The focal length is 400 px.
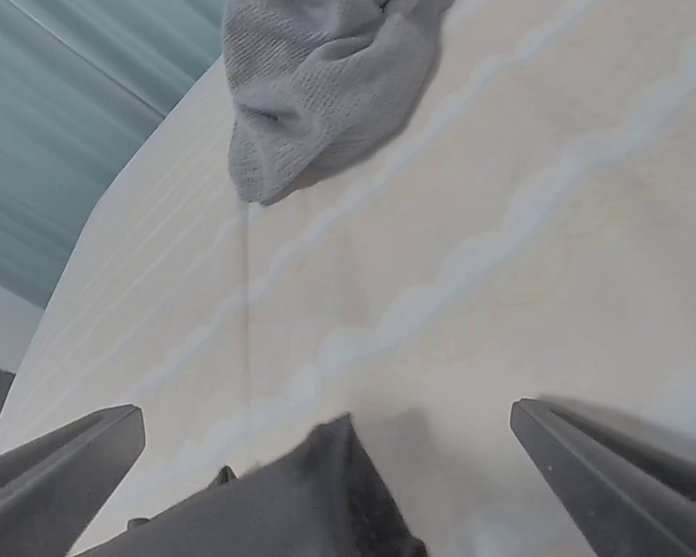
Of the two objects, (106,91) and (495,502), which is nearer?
(495,502)

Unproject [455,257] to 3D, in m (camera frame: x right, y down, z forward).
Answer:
(0.038, -0.007, 0.140)

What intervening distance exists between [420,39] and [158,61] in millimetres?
1468

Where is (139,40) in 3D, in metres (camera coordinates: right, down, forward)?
(-0.761, -0.847, 1.196)

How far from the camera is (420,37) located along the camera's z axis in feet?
0.643

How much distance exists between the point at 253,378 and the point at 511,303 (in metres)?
0.120

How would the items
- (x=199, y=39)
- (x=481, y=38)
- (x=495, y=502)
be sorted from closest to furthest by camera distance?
(x=495, y=502), (x=481, y=38), (x=199, y=39)

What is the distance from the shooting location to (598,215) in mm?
109

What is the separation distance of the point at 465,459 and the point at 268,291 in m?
0.134

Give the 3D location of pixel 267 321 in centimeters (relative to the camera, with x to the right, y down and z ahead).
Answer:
(-3.9, 2.1, 19.9)

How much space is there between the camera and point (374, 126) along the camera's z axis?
0.191 metres

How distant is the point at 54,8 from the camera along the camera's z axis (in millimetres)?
1022

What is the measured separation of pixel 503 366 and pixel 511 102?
10.7 cm

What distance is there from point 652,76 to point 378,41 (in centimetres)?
12.8

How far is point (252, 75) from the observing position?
0.217 meters

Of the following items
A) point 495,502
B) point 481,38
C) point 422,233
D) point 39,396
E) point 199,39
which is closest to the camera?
point 495,502

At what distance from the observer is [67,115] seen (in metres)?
1.347

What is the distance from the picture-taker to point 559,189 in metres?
0.121

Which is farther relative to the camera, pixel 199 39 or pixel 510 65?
pixel 199 39

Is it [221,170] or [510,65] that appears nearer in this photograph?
[510,65]

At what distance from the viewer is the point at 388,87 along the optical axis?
184 millimetres

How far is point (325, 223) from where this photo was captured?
20.3cm
